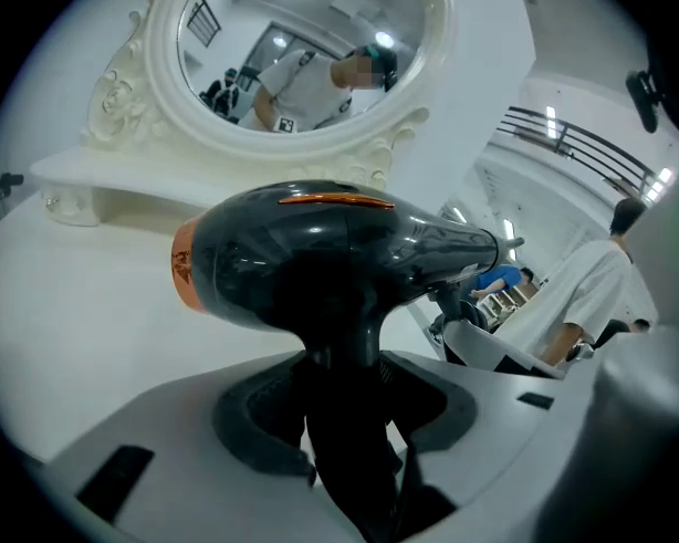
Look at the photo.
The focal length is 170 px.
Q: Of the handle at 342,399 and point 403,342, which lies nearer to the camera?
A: handle at 342,399
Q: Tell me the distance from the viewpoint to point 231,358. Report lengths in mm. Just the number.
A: 146
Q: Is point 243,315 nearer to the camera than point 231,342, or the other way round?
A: point 243,315
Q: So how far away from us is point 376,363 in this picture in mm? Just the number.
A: 81
